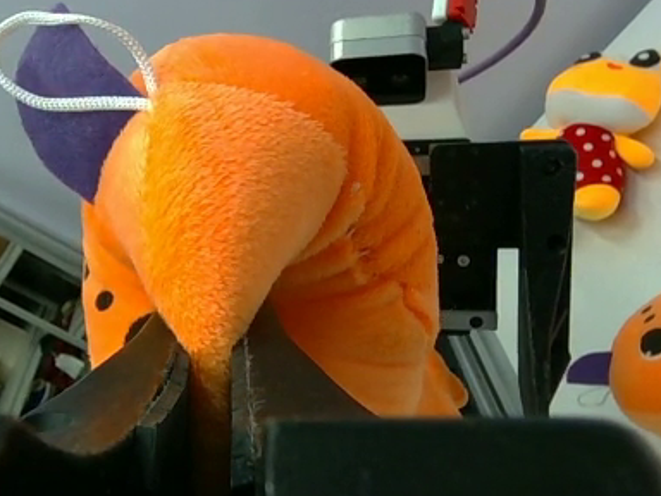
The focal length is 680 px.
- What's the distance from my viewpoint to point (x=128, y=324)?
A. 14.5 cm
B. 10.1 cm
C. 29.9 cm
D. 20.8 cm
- A
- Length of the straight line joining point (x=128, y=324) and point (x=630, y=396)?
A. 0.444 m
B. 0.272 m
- A
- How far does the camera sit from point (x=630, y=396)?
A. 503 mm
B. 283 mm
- A
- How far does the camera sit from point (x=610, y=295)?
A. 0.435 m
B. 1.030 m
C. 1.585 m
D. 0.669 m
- D
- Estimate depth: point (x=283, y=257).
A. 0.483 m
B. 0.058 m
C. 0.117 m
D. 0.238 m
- C
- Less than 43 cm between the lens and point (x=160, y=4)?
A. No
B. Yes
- A
